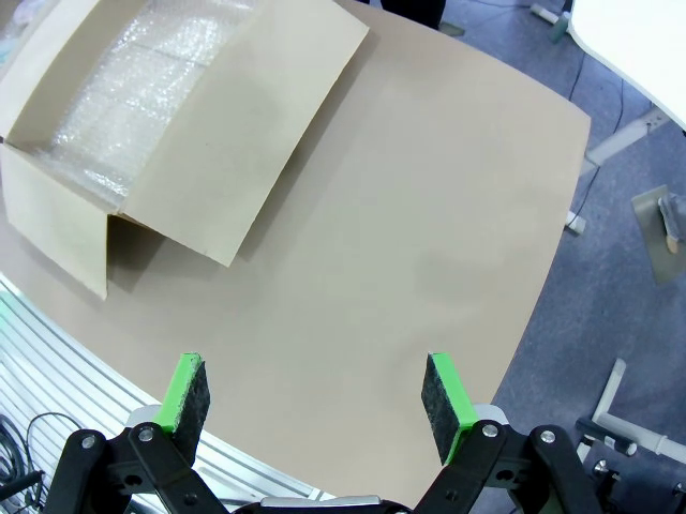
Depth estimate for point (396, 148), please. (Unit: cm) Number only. 44.2
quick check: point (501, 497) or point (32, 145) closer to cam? point (32, 145)
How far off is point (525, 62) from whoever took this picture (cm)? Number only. 138.4
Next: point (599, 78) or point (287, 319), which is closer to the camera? point (287, 319)
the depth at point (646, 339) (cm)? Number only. 125.6
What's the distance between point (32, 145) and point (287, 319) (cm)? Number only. 46.2
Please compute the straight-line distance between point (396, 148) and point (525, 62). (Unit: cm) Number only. 139.3
